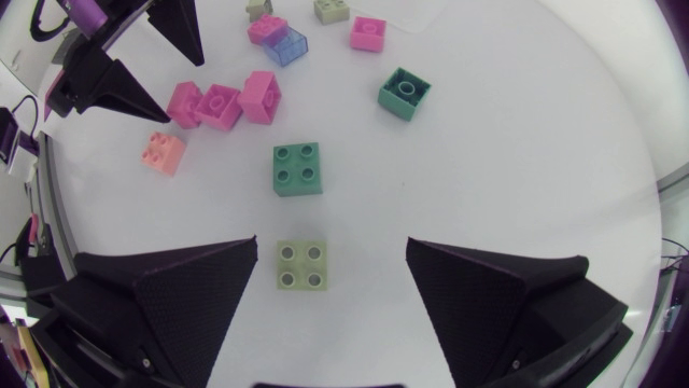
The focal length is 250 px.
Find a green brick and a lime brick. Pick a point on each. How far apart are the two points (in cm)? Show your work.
Green brick: pixel (298, 169), depth ≈ 15.9 cm
Lime brick: pixel (303, 264), depth ≈ 13.9 cm
Offset in the image plane ≈ 5.7 cm
Depth offset = 15.9 − 13.9 = 2.0 cm
Total distance = √(offset in the image plane² + depth offset²) = √(5.7² + 2.0²) = 6.0 cm
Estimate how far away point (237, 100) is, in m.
0.167
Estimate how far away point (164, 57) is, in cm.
23.6
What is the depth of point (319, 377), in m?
0.131
